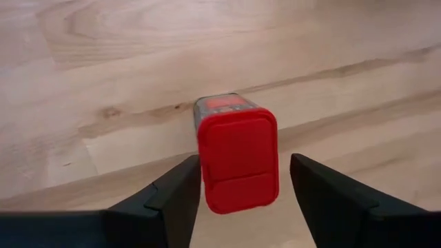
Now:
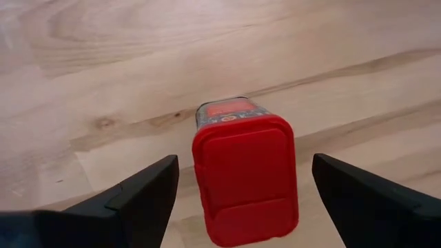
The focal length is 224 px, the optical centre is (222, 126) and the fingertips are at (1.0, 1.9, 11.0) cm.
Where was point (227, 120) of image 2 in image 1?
[225, 111]
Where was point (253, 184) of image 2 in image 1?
[244, 162]
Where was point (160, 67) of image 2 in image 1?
[163, 65]
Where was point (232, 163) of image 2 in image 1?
[229, 145]
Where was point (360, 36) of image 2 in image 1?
[333, 46]
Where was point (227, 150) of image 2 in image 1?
[226, 134]
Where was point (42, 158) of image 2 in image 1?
[51, 144]
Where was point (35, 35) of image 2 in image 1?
[52, 31]
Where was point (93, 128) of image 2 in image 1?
[100, 117]
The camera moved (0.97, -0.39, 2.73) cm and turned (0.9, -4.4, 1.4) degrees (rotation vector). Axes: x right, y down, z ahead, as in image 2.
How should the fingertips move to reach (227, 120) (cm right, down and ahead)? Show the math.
Match in image 1: (225, 111)
Lens distortion: small
Corrected for the turn = (225, 111) rotated by (-0.9, 4.4, -1.4) degrees = (242, 114)
Disparity in x = 242 - 227 = 15 px
Pixels from centre = 242 - 222 = 20 px
Depth = (focal length * move right - pixels from centre * move ahead) / disparity = (224 * 0.97 - 20 * 2.73) / 15 = (217.28 - 54.6) / 15 = 162.68 / 15 = 10.8 cm
Right of the camera = (x - centre x) * depth / focal length = (227 - 222) * 10.8 / 224 = 0.2 cm
Down from the camera = (y - centre y) * depth / focal length = (120 - 126) * 10.8 / 224 = -0.3 cm
Offset = (right, down, depth) - fingertips = (0.2, -0.3, 10.8) - (1.0, 1.9, 11.0) = (-0.8, -2.2, -0.2) cm
Is that point where the fingertips would close? no
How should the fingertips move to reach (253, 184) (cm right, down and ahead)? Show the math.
Match in image 1: (244, 162)
Lens distortion: small
Corrected for the turn = (244, 162) rotated by (-0.9, 4.4, -1.4) degrees = (263, 165)
Disparity in y = 165 - 184 = -19 px
Pixels from centre = 165 - 126 = 39 px
Depth = (focal length * move down - pixels from centre * move ahead) / disparity = (224 * (-0.39) - 39 * 2.73) / (-19) = (-87.36 - 106.47) / (-19) = -193.83 / (-19) = 10.2 cm
Right of the camera = (x - centre x) * depth / focal length = (253 - 222) * 10.2 / 224 = 1.4 cm
Down from the camera = (y - centre y) * depth / focal length = (184 - 126) * 10.2 / 224 = 2.6 cm
Offset = (right, down, depth) - fingertips = (1.4, 2.6, 10.2) - (1.0, 1.9, 11.0) = (0.4, 0.7, -0.8) cm
Is that point where the fingertips would close? yes
